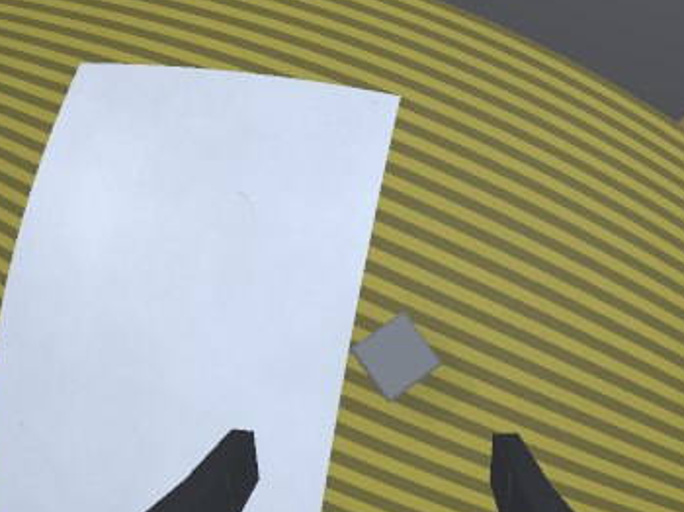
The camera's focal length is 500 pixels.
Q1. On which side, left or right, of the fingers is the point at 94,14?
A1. left

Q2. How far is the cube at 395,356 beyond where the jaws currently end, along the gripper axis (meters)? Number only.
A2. 0.101

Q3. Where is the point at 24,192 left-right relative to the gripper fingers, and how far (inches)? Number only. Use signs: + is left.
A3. +9.4

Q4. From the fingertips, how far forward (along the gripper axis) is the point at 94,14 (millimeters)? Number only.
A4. 180

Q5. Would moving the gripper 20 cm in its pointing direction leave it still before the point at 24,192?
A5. No.

